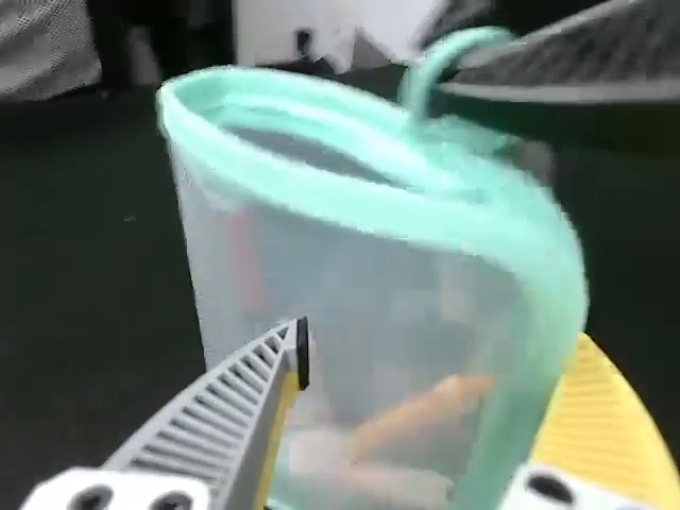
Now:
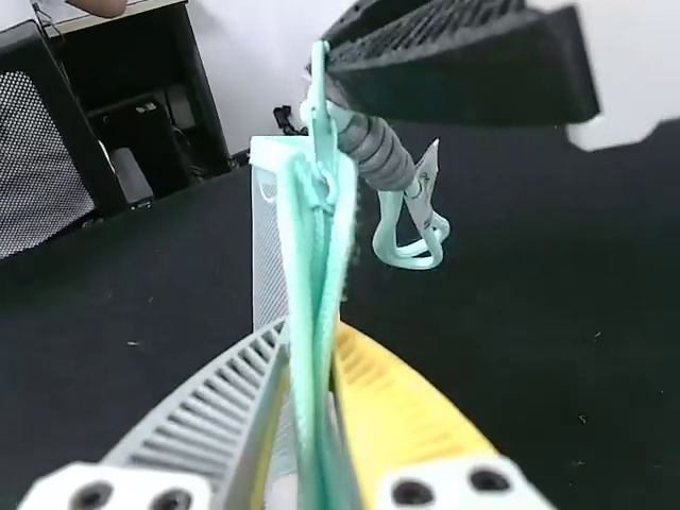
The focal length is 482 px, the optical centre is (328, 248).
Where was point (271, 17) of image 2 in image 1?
out of view
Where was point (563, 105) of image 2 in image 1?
moved
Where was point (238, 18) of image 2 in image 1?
out of view
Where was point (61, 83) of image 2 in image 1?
out of view
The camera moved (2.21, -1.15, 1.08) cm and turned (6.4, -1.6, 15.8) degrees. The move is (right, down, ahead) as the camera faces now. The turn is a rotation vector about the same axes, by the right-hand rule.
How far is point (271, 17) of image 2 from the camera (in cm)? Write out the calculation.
Match in image 1: out of view, so can't triangulate
Depth by eye: about 172.4 cm
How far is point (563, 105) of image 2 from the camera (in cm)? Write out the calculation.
Match in image 1: it moved, so can't triangulate
Depth by eye: about 8.7 cm
